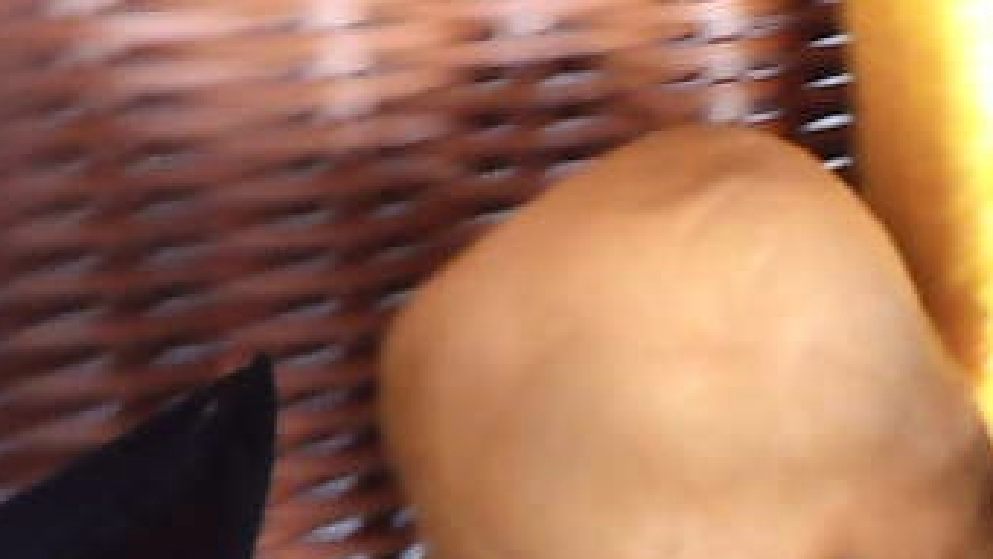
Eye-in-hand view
my fingertips and the potato at (697, 484), less than 1.4 in apart?
Yes
